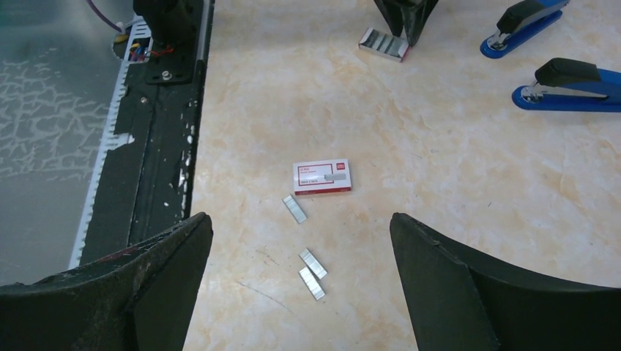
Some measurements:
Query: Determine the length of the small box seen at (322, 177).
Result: That's around 6.8 cm.
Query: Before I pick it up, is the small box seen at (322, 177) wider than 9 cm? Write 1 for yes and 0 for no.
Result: 0
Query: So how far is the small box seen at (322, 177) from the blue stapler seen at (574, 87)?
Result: Roughly 33.0 cm in a straight line.
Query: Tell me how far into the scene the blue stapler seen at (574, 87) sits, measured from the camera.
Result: Its depth is about 38.5 cm.
